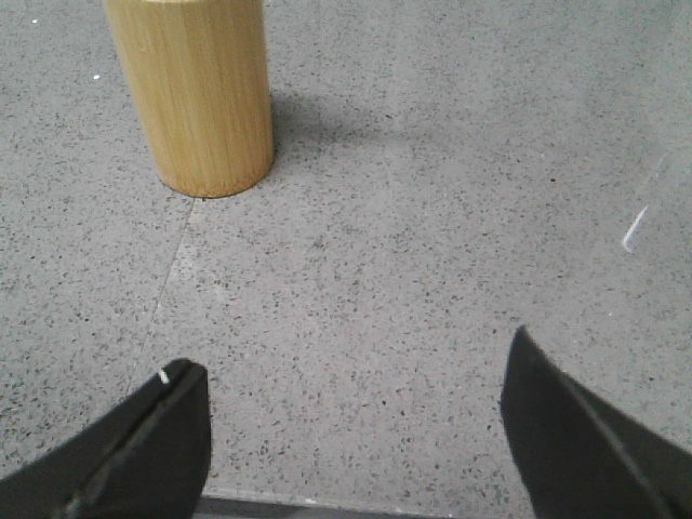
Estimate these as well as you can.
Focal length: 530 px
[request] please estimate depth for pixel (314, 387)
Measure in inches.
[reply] about 10.6 inches
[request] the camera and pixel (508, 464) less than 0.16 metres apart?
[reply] no
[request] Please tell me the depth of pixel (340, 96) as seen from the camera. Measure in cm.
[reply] about 41.8 centimetres
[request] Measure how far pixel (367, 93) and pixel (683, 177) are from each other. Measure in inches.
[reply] about 9.2 inches
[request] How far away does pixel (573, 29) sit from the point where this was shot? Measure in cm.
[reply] about 48.7 centimetres
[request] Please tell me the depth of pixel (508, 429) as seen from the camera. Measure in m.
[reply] about 0.111 metres
